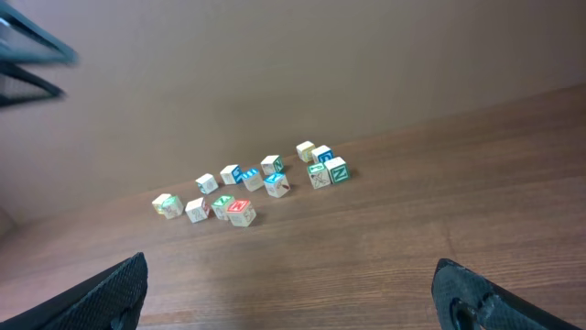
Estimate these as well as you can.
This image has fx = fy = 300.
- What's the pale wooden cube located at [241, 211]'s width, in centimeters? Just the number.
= 4.1
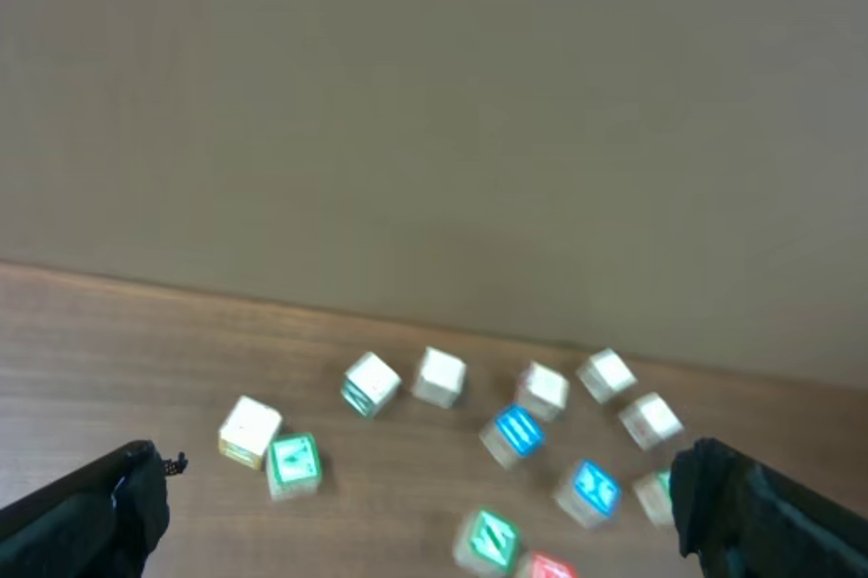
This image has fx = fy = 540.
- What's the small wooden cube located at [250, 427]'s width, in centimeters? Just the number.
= 3.4
